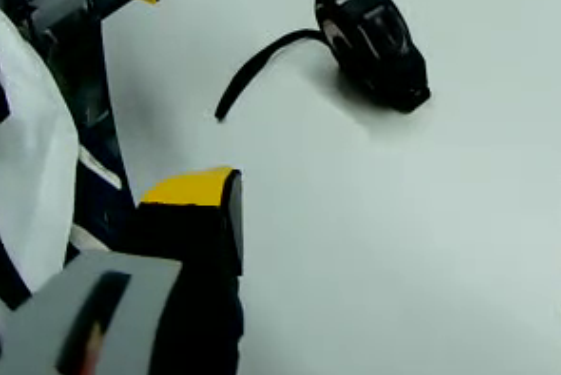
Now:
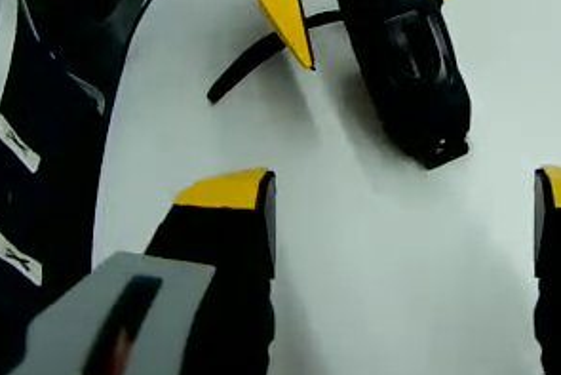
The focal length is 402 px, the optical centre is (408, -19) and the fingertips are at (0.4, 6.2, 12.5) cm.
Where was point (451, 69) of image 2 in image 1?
[409, 42]
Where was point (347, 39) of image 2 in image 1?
[322, 47]
